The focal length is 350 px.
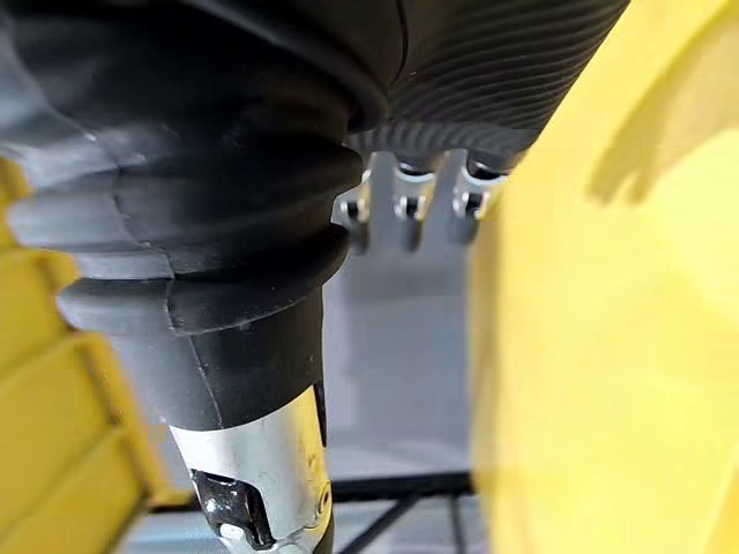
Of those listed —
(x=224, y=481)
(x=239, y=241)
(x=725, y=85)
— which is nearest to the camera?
(x=239, y=241)

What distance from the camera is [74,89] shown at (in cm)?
4.2

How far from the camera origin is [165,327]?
6.1 centimetres

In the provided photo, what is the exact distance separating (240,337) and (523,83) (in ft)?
0.26

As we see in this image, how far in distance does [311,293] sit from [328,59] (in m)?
0.04

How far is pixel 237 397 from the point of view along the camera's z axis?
78mm

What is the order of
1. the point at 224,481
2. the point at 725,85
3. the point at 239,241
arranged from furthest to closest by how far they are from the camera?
the point at 725,85, the point at 224,481, the point at 239,241

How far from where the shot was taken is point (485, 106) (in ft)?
0.27

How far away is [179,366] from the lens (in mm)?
71

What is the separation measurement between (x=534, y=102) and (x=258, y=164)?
0.07m

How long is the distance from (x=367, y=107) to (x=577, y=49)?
0.04 metres

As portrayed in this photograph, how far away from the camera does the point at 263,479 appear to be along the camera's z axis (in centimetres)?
9.0

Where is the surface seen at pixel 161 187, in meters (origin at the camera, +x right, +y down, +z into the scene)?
(-0.029, -0.015, 0.051)

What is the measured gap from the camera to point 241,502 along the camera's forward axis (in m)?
0.09

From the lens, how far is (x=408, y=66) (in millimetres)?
67

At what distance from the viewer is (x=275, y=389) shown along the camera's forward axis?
3.24 inches

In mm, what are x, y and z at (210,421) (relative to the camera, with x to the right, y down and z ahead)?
(-34, 29, 80)

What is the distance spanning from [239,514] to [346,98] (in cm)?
10.0

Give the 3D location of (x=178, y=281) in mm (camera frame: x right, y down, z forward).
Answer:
(-32, -2, 61)

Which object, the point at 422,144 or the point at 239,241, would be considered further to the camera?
the point at 422,144

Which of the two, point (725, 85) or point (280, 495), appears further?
point (725, 85)

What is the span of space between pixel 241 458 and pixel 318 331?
0.115ft

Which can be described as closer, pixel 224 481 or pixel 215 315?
pixel 215 315
